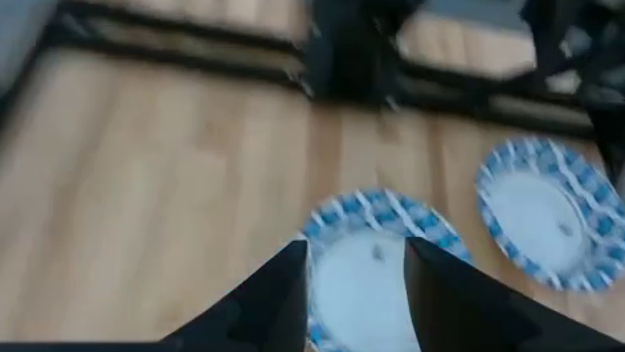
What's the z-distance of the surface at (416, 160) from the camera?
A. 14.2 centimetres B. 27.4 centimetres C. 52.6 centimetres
C
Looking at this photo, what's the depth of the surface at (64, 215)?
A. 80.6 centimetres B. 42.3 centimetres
B
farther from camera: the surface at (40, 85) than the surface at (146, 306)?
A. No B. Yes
B
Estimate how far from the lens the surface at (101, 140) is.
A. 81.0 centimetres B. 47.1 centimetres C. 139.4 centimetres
B
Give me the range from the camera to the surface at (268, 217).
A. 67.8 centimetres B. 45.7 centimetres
B
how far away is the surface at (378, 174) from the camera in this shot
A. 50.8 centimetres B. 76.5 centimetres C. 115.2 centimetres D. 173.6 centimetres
A
